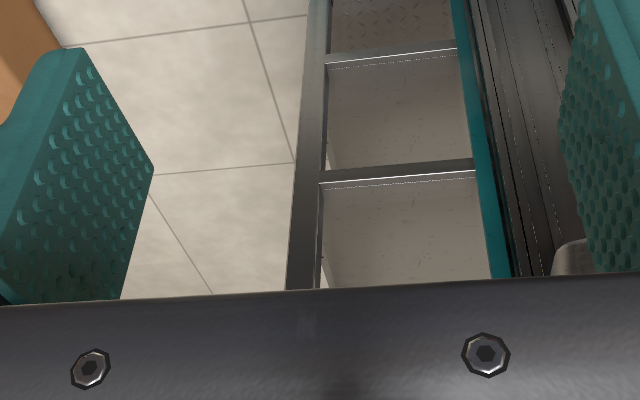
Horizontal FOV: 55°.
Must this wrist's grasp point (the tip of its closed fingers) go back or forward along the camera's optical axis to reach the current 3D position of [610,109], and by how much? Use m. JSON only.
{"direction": "back", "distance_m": 0.031}

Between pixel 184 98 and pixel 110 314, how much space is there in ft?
5.326

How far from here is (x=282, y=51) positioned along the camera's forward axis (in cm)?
149.8

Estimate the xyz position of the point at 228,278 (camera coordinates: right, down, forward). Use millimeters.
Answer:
(-357, 306, 2382)

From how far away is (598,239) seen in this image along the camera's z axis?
4.24 inches

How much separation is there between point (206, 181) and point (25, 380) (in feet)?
6.139

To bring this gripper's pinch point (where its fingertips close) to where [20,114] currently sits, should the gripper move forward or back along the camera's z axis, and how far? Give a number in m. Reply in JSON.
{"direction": "back", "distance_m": 0.019}

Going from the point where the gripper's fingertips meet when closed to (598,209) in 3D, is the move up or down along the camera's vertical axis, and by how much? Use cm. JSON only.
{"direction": "down", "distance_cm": 2.5}

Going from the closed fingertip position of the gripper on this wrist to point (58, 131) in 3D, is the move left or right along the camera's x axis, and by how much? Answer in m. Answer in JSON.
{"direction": "left", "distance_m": 0.050}

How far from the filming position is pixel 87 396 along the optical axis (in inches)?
2.63

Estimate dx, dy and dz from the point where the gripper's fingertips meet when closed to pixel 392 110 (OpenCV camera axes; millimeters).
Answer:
(128, -138, 973)

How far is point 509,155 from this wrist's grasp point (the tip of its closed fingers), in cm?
70.4

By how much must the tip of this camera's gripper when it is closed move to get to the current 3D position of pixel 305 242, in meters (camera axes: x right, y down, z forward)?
(-0.022, 0.079, 0.677)

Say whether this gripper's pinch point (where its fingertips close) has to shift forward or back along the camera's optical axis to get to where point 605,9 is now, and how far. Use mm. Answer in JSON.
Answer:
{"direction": "back", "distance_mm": 28}

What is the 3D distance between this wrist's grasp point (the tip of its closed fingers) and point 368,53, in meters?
0.920

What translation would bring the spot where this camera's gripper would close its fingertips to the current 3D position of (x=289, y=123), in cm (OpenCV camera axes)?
(-8.7, -18.9, 156.5)

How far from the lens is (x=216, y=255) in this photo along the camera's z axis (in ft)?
7.389

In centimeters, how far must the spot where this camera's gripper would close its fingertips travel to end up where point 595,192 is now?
5.5

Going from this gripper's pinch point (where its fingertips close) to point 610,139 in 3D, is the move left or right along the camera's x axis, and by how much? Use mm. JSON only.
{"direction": "right", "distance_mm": 44}

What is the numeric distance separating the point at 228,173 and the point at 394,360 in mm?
1838
